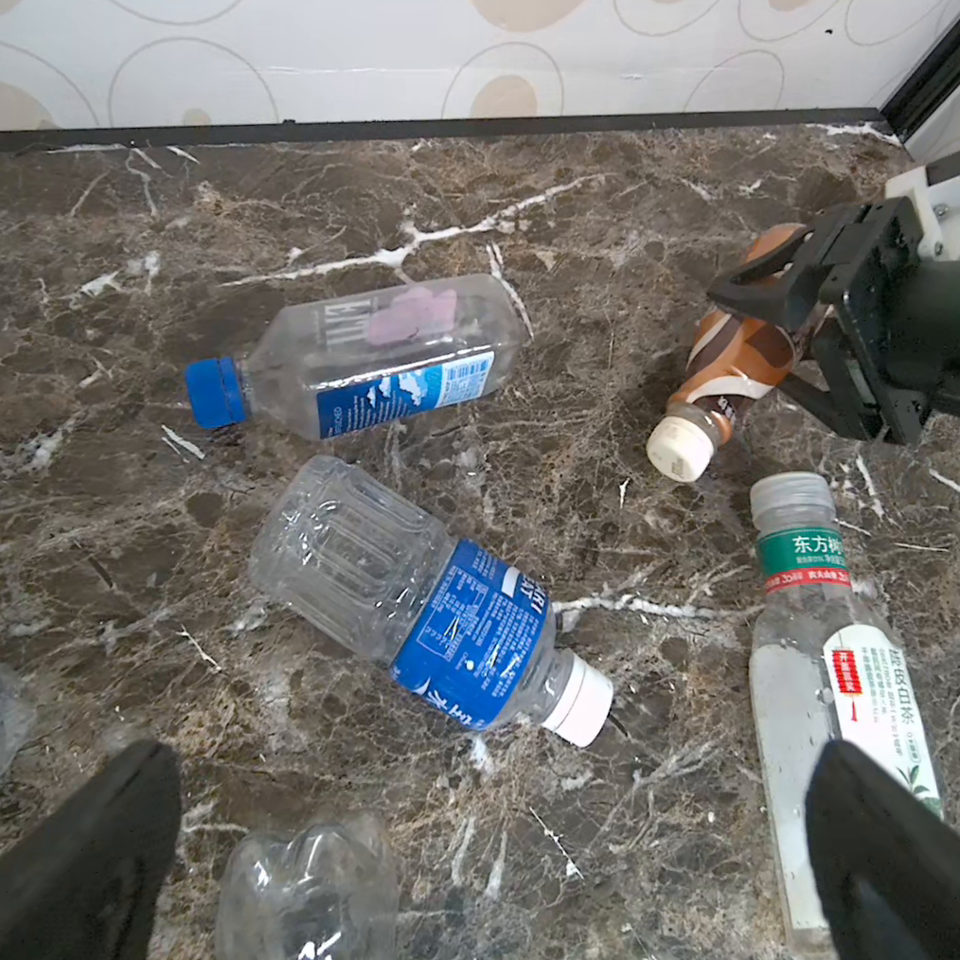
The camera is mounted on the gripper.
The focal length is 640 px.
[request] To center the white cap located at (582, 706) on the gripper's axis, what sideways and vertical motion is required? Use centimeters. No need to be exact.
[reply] To line the gripper up with the white cap located at (582, 706) in its own frame, it should move 4 cm right and 13 cm down.
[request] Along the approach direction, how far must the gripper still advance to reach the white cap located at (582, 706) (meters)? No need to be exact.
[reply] Roughly 0.13 m.
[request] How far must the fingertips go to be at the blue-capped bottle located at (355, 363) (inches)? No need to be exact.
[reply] About 9 in.
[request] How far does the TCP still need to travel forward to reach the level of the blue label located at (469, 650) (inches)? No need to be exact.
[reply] The blue label located at (469, 650): 5 in.
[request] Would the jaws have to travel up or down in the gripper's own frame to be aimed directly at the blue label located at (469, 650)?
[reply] In the gripper frame, the vertical direction toward the blue label located at (469, 650) is down.
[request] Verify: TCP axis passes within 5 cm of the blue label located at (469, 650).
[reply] No.
